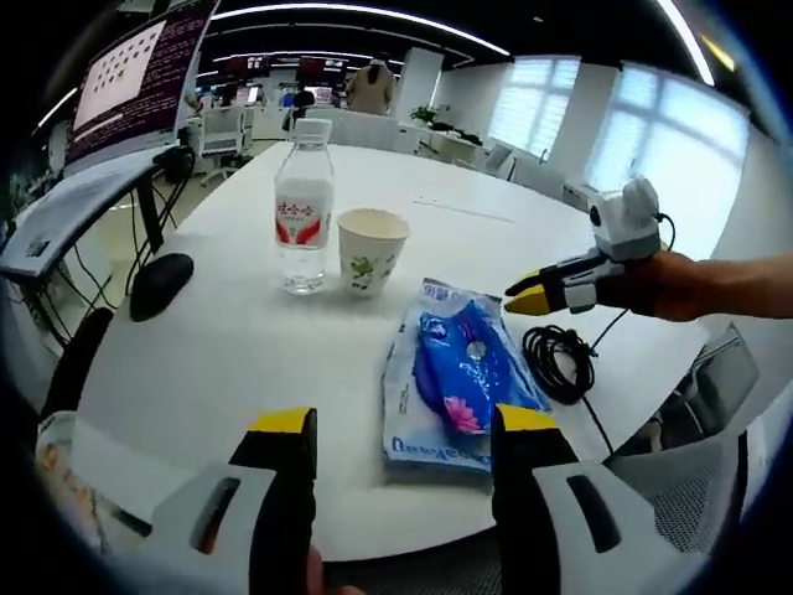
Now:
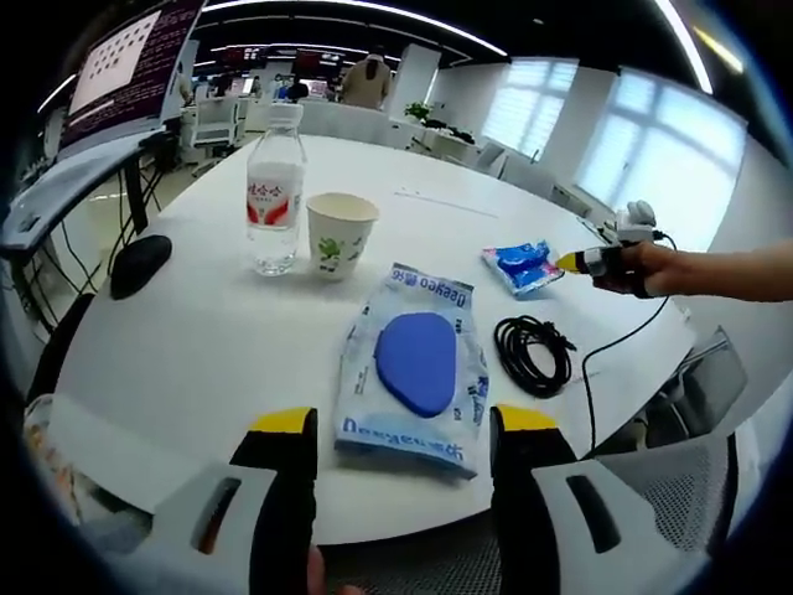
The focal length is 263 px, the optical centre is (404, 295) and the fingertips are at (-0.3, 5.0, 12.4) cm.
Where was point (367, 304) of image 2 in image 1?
[402, 321]
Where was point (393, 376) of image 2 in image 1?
[433, 392]
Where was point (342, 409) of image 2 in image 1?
[388, 429]
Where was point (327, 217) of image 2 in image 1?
[360, 236]
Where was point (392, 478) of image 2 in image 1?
[437, 490]
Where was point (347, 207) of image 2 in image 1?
[380, 225]
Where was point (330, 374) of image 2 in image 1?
[371, 394]
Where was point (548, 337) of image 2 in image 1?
[572, 345]
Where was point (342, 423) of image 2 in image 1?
[390, 443]
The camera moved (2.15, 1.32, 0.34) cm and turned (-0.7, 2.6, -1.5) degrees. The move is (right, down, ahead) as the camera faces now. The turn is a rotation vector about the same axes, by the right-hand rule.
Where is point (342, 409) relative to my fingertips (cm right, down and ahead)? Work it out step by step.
In image 1: (388, 429)
Lens distortion: too large to triangulate
Depth ~ 16.1 cm
Right of the camera ~ -4.1 cm
Down from the camera ~ 7.7 cm
Offset = (right, down, depth) - fingertips = (-4.1, 7.7, 16.1) - (-0.3, 5.0, 12.4) = (-3.8, 2.7, 3.7) cm
Would the fingertips close on that exact spot? no
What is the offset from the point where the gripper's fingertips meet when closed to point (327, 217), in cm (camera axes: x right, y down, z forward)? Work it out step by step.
In image 1: (360, 236)
Lens distortion: too large to triangulate
Depth ~ 22.0 cm
Right of the camera ~ -6.8 cm
Down from the camera ~ -6.9 cm
Offset = (right, down, depth) - fingertips = (-6.8, -6.9, 22.0) - (-0.3, 5.0, 12.4) = (-6.5, -11.9, 9.6) cm
Would the fingertips close on that exact spot? no
